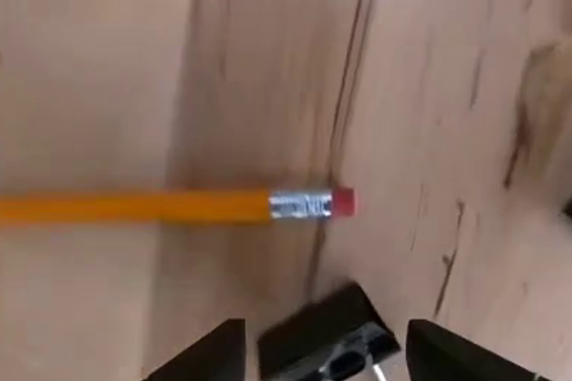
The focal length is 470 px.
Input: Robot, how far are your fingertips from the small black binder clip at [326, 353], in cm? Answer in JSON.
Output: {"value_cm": 1.0}
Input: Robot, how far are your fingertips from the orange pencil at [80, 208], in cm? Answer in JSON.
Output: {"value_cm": 7.0}
